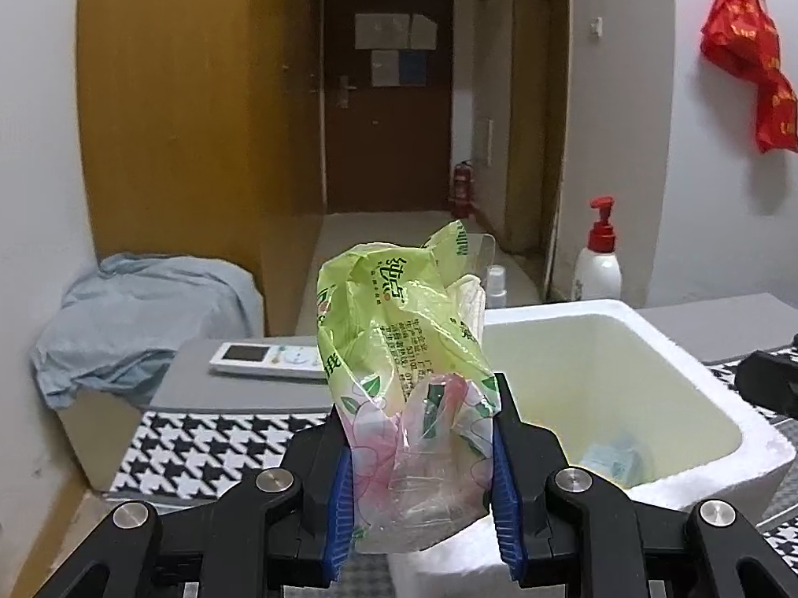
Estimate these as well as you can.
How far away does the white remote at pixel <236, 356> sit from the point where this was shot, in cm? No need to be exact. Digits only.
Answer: 51
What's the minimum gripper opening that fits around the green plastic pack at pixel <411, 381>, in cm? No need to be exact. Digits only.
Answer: 4
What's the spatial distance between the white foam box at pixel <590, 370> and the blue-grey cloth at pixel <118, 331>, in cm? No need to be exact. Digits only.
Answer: 114
